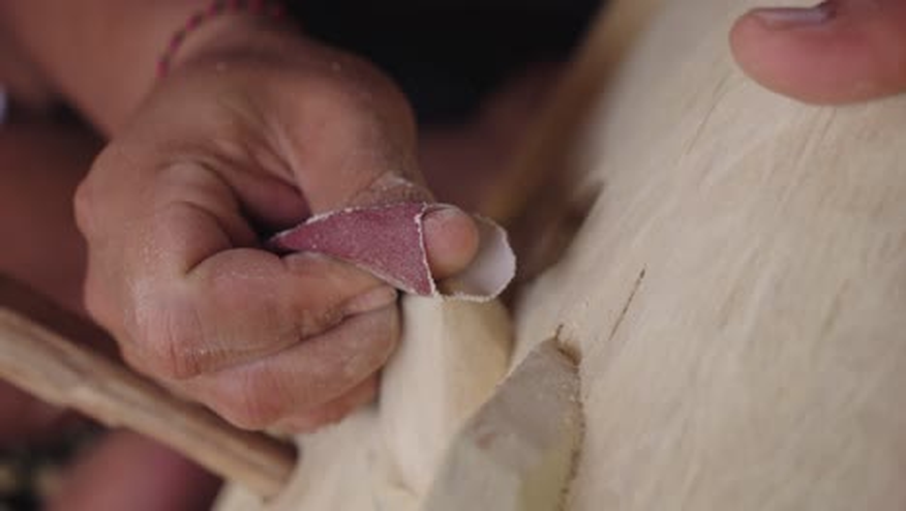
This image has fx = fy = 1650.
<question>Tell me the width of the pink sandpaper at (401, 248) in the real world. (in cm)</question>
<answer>2.4 centimetres.</answer>
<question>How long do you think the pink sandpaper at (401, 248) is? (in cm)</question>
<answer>7.0 centimetres.</answer>
